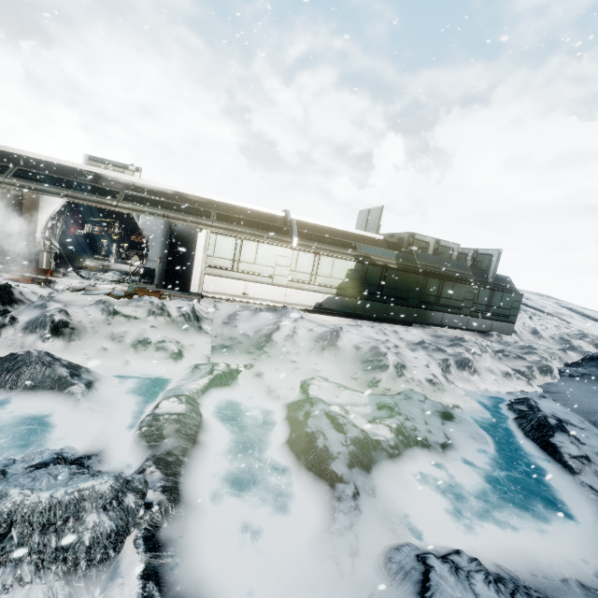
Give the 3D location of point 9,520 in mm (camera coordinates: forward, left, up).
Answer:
(2902, 2807, -2154)

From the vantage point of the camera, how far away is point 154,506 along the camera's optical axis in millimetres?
3557

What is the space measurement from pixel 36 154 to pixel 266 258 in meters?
10.7

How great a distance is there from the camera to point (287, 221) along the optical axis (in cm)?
1533

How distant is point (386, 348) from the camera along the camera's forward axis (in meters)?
10.1

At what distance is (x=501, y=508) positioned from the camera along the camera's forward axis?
5285 millimetres

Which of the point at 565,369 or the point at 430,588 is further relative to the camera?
the point at 565,369

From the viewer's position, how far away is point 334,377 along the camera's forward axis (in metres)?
8.71

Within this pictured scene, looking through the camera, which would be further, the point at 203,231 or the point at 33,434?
the point at 203,231

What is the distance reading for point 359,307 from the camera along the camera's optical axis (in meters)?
14.9

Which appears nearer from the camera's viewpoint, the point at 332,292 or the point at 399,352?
the point at 399,352

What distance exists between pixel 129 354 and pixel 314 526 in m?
5.98

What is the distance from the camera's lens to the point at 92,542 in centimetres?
302

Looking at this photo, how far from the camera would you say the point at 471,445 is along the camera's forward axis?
685 centimetres

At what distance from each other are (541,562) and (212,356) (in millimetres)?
7629

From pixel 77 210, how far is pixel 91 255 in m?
3.44

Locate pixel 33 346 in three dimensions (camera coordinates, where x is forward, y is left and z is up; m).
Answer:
(6.94, 6.17, -1.09)

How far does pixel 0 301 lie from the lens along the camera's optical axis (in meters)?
7.80

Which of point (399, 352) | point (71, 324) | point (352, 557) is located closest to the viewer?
point (352, 557)

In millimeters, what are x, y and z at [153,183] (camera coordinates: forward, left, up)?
(14188, 6894, 5475)

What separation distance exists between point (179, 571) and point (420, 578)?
262 cm

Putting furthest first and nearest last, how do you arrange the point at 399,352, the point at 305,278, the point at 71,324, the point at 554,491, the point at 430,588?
the point at 305,278 > the point at 399,352 > the point at 71,324 > the point at 554,491 > the point at 430,588

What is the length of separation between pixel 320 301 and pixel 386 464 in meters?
9.29
